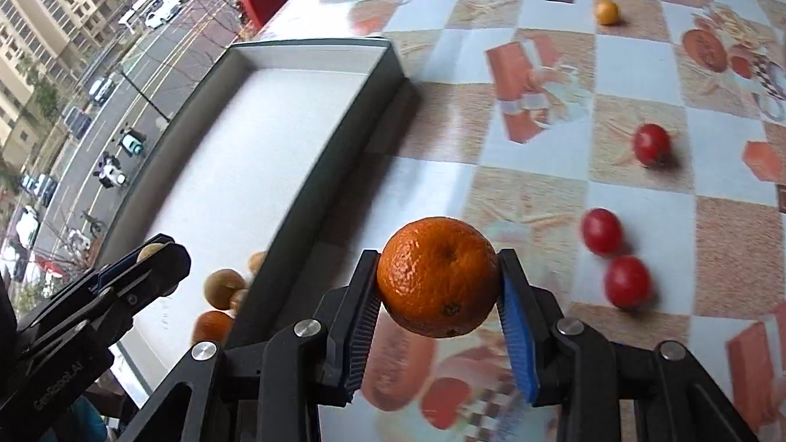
Q: Return the name of the smaller real object: the tomato at (601, 231) or the orange at (437, 273).
Options: the orange | the tomato
A: the tomato
Q: If the orange at (437, 273) stays put, which way does the tray at (244, 174) go to reach it, right or left?
Options: right | left
A: right
Q: If the tomato at (601, 231) were pushed to the orange at (437, 273), would it move closer to the viewer or farther from the viewer?
Options: closer | farther
A: closer
Q: The tray at (244, 174) needs to end up where the tomato at (601, 231) is; how far left/right, up/down and forward/back should it go by the camera's axes?
Options: right 22 centimeters, then down 2 centimeters, then back 10 centimeters | right 22 centimeters, then up 2 centimeters, then back 10 centimeters | left 22 centimeters, then down 2 centimeters, then back 10 centimeters | left 22 centimeters, then up 2 centimeters, then back 10 centimeters
A: right 22 centimeters, then down 2 centimeters, then back 10 centimeters
Q: Compared to the tray at (244, 174), which way vertically is the orange at (437, 273) in the image, down or up?
Options: down | up
A: down
